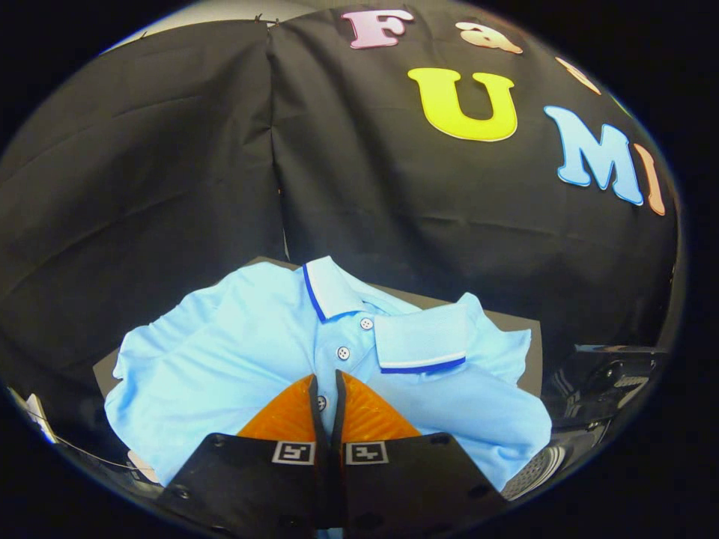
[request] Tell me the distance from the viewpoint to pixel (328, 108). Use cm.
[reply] 58.0 centimetres
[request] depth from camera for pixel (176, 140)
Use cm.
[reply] 42.8 centimetres
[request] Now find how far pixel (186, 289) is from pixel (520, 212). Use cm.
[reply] 99.2 centimetres
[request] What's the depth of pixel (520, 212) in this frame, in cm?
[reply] 57.1 centimetres
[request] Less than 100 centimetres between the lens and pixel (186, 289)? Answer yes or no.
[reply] yes
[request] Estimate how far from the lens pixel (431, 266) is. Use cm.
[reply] 76.7 centimetres
